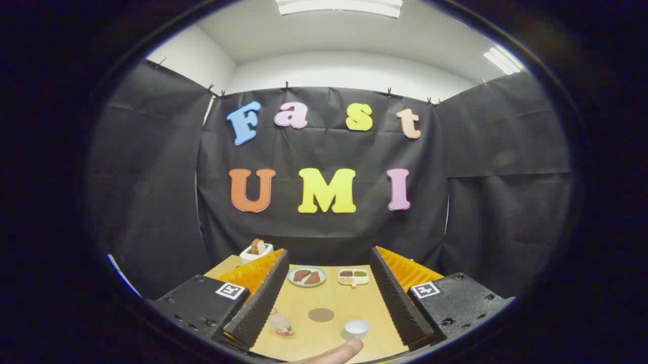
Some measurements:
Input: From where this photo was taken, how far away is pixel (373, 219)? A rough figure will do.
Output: About 1004 mm.
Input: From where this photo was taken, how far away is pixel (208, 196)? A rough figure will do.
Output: About 916 mm.
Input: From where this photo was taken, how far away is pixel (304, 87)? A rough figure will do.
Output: About 1035 mm.
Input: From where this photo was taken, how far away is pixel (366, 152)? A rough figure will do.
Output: About 1045 mm.
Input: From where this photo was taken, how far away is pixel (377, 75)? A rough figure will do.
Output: About 1096 mm.
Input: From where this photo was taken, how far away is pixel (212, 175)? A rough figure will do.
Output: About 940 mm.
